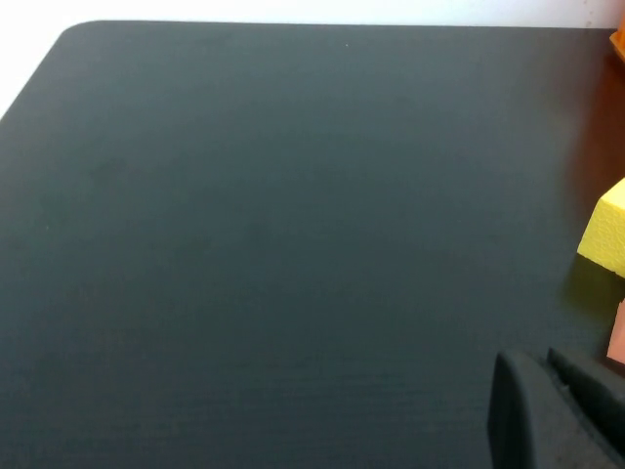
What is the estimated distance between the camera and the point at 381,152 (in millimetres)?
361

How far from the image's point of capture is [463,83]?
1.421ft

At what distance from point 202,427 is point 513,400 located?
0.493ft

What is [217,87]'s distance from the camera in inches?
16.45

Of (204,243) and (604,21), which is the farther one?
(604,21)

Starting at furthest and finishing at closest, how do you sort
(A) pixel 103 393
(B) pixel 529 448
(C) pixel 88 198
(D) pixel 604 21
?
(D) pixel 604 21, (C) pixel 88 198, (A) pixel 103 393, (B) pixel 529 448

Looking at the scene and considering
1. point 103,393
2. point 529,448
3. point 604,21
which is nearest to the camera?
point 529,448

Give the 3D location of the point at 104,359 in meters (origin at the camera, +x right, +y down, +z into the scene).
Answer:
(-0.083, 0.047, 0.241)

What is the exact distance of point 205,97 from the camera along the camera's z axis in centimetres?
40.6

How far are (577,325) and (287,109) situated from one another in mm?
227

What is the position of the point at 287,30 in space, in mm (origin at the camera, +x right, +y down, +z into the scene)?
(-18, -178, 497)

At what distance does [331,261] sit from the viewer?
0.941ft

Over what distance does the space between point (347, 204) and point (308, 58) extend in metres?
0.19

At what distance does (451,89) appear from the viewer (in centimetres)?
42.6

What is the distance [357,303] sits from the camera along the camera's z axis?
26.7 centimetres

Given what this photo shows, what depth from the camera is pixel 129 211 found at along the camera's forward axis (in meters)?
0.31

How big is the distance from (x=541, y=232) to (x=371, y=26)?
27.8cm

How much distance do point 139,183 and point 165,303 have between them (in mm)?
95

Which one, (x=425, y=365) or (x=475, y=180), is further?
(x=475, y=180)

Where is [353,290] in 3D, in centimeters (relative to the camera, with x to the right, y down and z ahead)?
(2.1, 2.2, 27.3)

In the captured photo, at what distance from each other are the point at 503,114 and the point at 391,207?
0.443ft

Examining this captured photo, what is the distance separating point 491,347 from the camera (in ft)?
0.82

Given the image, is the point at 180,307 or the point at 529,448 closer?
the point at 529,448
